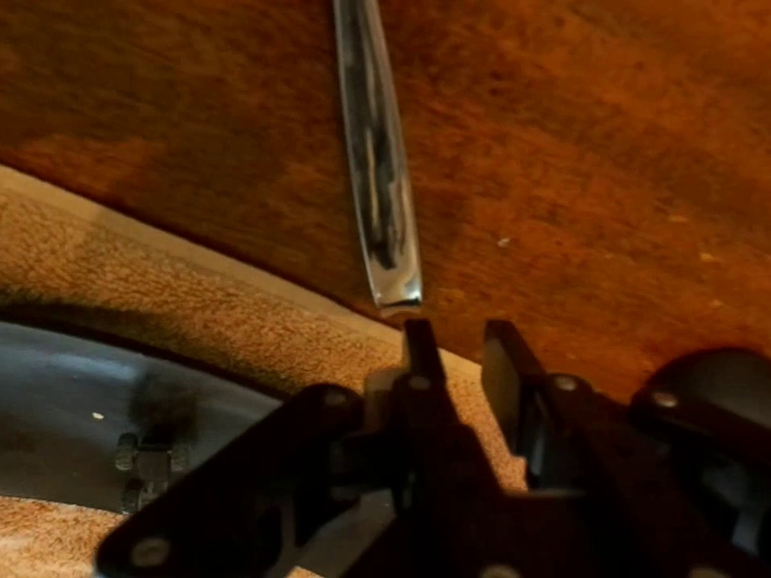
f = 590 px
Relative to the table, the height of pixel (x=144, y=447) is 24 millimetres.
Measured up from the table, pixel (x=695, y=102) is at 0 millimetres.
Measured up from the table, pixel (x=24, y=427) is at 17 millimetres.
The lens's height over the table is 148 millimetres.
